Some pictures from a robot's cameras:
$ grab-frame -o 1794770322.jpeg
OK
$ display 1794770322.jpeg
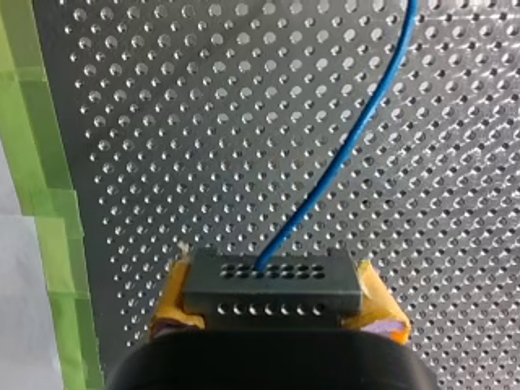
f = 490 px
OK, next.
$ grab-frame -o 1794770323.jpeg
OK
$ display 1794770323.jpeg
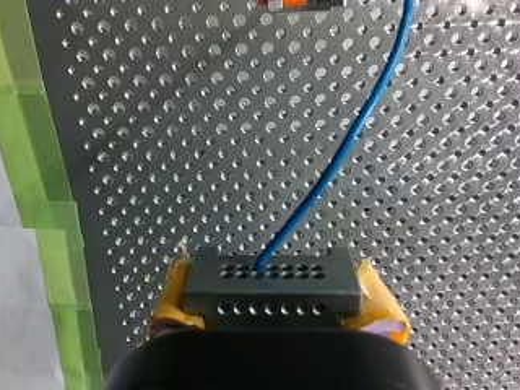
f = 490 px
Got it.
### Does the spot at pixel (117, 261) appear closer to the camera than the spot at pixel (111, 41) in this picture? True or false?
false

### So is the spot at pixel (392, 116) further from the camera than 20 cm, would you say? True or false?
true

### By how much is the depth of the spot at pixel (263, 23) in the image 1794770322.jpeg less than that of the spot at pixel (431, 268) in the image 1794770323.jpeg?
8.2 cm

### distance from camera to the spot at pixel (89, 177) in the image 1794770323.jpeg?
41.5 cm

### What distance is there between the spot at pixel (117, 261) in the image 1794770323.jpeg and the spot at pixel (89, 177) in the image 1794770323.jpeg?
8.3 cm

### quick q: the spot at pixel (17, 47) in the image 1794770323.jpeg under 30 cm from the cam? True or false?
false

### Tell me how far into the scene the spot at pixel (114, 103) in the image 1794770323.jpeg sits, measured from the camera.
38.9 cm

